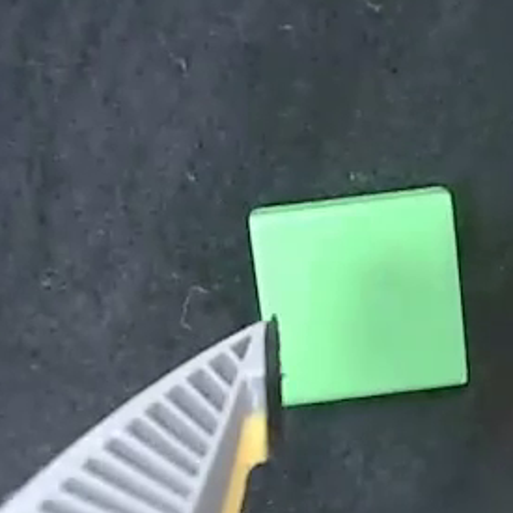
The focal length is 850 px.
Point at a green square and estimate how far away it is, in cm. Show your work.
Position in the image: (355, 273)
Opposite edges: (262, 308), (460, 284)
Span in the image = √((460 − 262)² + (308 − 284)²) = 199 px
Real span ≈ 3.4 cm
Depth = focal length × real span / span in the image = 850 × 3.4 / 199 = 14.5 cm
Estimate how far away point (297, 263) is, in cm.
14.5
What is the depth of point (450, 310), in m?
0.15
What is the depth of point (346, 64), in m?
0.15
